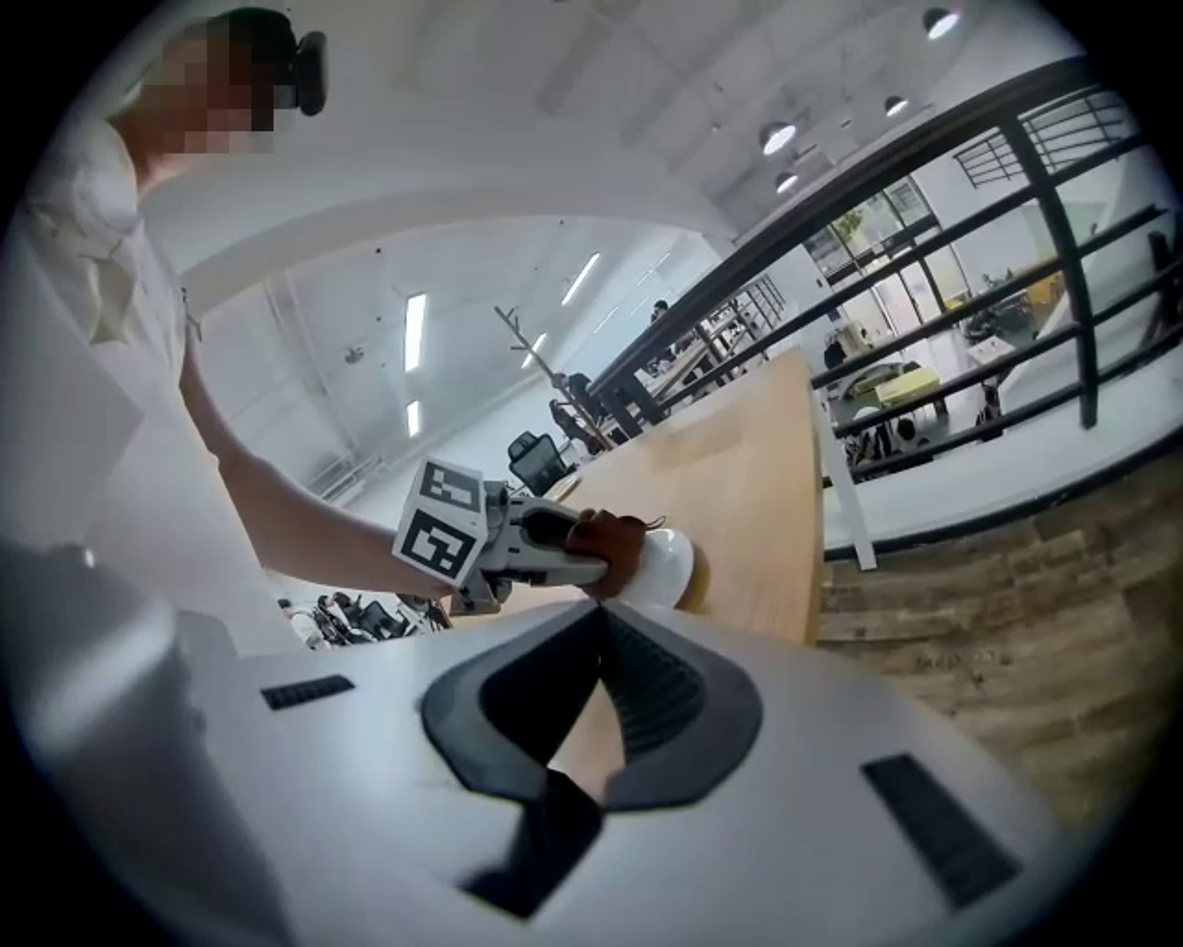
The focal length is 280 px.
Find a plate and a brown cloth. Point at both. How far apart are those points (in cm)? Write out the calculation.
Plate: pixel (668, 557), depth ≈ 26.9 cm
Brown cloth: pixel (610, 537), depth ≈ 26.6 cm
Difference across the image ≈ 6.2 cm
Depth difference = 26.9 − 26.6 = 0.3 cm
Distance = √(difference across the image² + depth difference²) = √(6.2² + 0.3²) = 6.2 cm
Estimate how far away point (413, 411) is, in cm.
387.8
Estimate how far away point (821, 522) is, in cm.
19.1
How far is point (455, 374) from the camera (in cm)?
456.6
